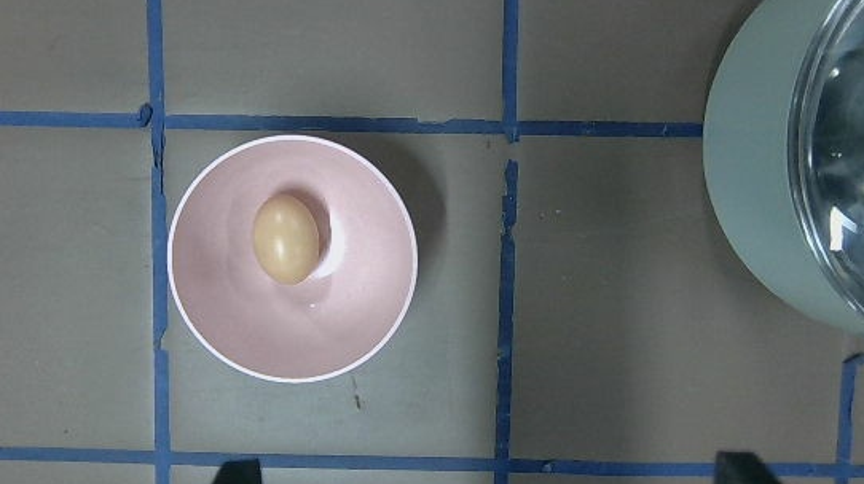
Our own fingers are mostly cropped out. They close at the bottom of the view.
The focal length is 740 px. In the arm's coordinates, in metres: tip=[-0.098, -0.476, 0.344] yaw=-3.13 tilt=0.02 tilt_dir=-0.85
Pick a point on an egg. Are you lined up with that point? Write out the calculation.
Egg: at (287, 250)
Spot straight below the gripper: (450, 250)
Offset right in the image ≈ -0.105 m
Offset up in the image ≈ 0.005 m
Image right, in the arm's axes = (cos(yaw), sin(yaw)) = (cos(-3.13), sin(-3.13)) = (-1.000, -0.012)
Image up, in the arm's axes = (-sin(yaw), cos(yaw)) = (0.012, -1.000)
Move = offset right × image right + offset up × image up = -0.105 × (-1.000, -0.012) + 0.005 × (0.012, -1.000) = (0.105, -0.004) m
Goal = tip + move = (-0.098, -0.476) + (0.105, -0.004) = (0.007, -0.480) m
Length of the move = √(0.105² + (-0.004)²) = 0.105 m
Lined up (within 0.02 m)? 0.105 ≥ 0.02, so no
